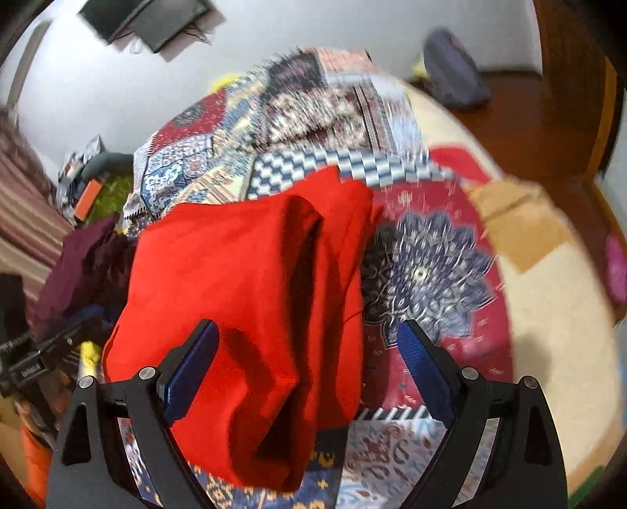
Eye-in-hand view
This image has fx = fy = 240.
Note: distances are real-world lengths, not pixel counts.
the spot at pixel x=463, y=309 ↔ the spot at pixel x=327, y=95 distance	414mm
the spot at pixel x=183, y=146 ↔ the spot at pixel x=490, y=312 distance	683mm
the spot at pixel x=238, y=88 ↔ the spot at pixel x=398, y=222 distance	640mm
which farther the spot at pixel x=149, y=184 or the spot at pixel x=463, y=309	The spot at pixel x=149, y=184
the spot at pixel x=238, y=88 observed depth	552mm
